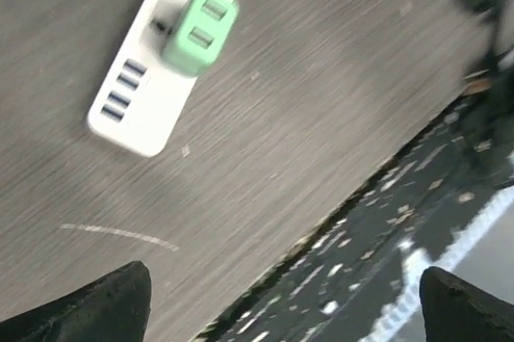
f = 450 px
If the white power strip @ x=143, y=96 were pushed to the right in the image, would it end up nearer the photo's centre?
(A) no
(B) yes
B
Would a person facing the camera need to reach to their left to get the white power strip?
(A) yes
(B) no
B
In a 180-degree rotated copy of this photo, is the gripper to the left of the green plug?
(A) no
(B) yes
B
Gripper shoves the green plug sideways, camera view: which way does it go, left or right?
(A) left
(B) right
A
